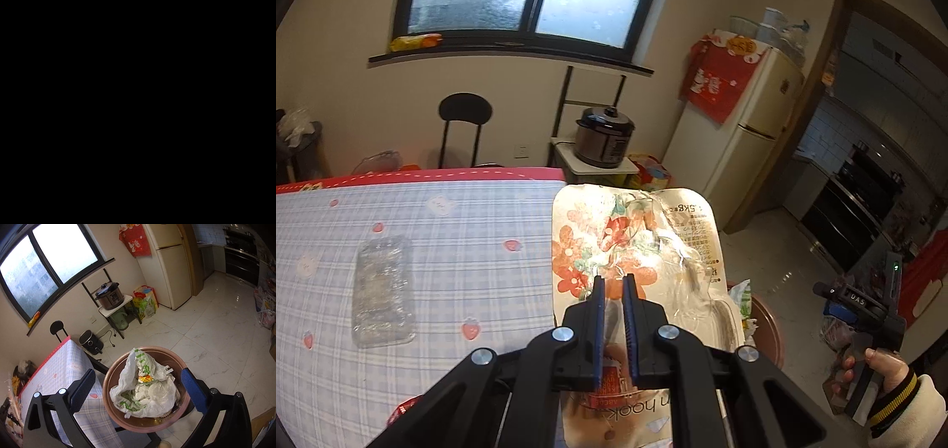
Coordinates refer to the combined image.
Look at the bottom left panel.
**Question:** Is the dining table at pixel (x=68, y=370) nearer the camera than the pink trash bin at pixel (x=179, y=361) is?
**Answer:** no

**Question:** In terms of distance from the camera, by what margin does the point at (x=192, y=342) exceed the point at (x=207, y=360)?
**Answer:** ~18.0 cm

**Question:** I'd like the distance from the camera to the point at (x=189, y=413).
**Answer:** ~62.9 cm

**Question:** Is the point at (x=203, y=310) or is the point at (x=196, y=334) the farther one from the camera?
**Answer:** the point at (x=203, y=310)

